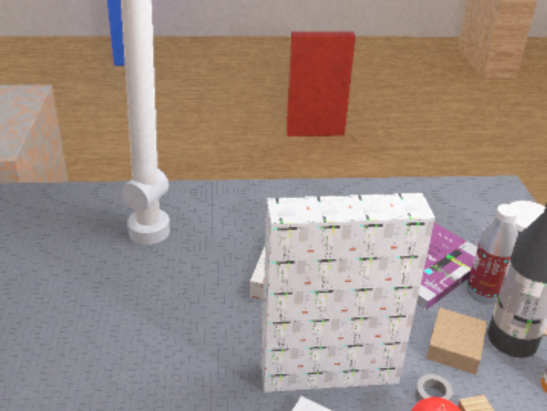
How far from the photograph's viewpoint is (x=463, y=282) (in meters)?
1.109

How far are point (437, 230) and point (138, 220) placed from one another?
55.0 cm

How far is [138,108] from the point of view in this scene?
1.006 meters

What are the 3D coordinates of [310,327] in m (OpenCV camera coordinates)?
(0.048, 0.159, 0.842)

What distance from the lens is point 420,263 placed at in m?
0.796

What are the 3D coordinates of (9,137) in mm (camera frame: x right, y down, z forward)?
(-768, -199, 1837)

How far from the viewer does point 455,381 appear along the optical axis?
93.8cm

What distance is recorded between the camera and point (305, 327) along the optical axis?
841 millimetres

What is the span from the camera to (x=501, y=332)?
38.19 inches

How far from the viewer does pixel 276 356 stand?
0.868m

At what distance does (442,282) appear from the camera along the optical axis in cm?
107.7

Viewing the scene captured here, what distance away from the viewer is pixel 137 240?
1.152 meters

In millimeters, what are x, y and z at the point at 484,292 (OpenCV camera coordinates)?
(346, 141, 1056)
